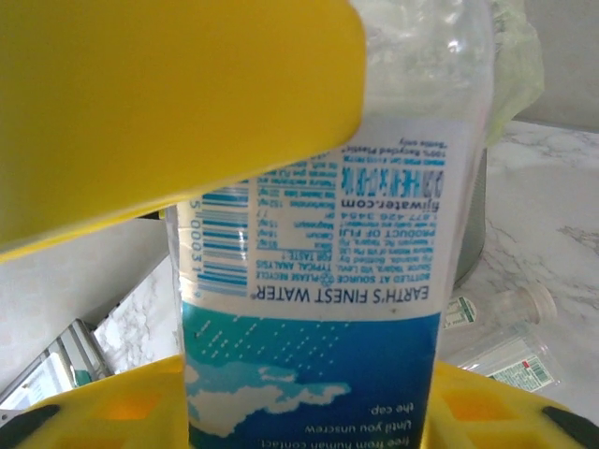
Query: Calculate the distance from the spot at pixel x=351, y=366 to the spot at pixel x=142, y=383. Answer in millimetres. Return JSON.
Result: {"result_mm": 43}
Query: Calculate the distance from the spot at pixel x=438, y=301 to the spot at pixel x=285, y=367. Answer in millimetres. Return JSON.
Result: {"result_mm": 26}
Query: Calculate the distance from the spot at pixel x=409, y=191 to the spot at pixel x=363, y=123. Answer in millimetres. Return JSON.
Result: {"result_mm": 12}
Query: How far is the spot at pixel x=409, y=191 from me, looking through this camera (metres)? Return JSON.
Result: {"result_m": 0.052}
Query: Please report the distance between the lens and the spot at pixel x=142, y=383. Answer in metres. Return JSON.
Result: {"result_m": 0.072}
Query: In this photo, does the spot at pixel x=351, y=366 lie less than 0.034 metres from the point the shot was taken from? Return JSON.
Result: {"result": false}
